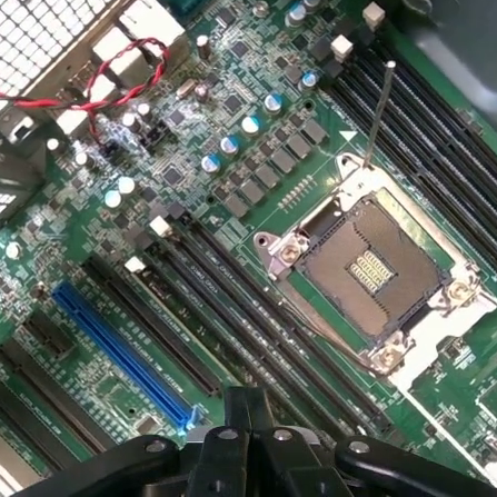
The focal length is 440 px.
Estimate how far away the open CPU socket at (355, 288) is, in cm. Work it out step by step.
True size ≈ 8.0 cm
Edge pixels: (313, 329), (431, 218)
Size in pixels = √((431 - 313)² + (329 - 218)²) = 162 px
Distance = focal length · true size / size in pixels = 440 · 8.0 / 162 = 21.7 cm
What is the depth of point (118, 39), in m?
0.188
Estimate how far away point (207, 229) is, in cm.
21.6
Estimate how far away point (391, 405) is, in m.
0.218
